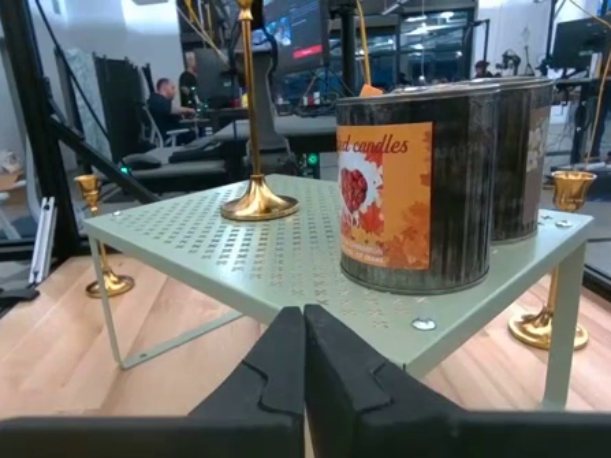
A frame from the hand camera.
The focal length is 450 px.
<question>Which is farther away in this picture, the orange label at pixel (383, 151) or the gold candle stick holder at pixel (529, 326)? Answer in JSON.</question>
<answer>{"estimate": "gold candle stick holder"}</answer>
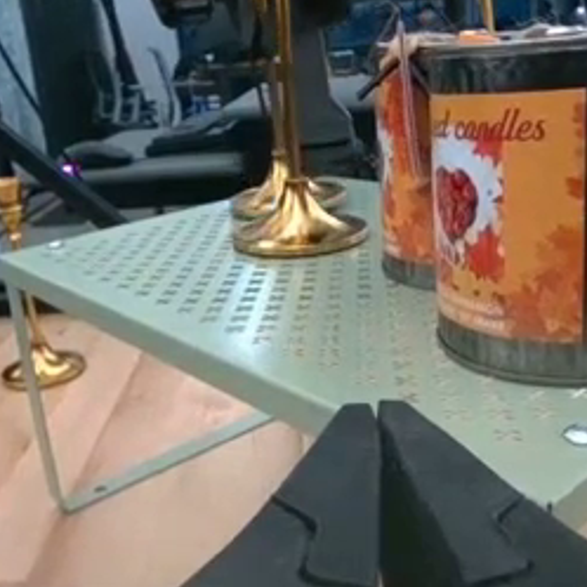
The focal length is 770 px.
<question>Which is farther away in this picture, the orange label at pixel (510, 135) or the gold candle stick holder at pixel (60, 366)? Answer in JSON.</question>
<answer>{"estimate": "gold candle stick holder"}</answer>
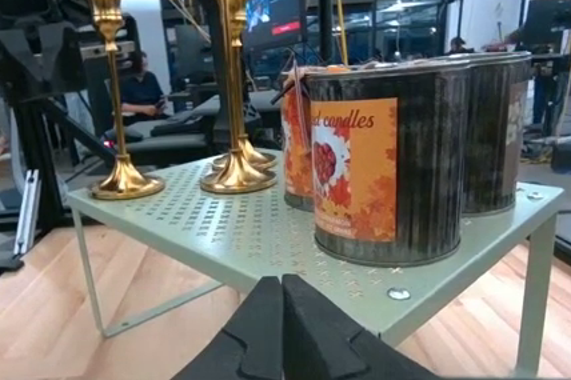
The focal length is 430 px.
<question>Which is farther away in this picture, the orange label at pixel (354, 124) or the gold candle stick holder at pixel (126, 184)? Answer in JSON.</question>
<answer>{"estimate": "gold candle stick holder"}</answer>
